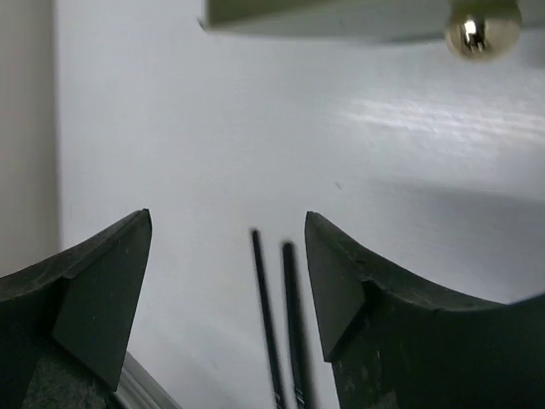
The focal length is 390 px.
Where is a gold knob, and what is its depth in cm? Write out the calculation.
Pixel: (482, 29)
Endpoints: (482, 1), (484, 59)
Size in the image = √((484 − 482)² + (59 − 1)²) = 58 px
True size ≈ 1.9 cm
Distance from the camera = focal length × true size / size in the image = 390 × 1.9 / 58 = 12.8 cm
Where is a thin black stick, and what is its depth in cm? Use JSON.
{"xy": [270, 341], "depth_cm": 30.4}
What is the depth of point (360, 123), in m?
0.234
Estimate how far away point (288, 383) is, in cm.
29.3
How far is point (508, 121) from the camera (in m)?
0.178
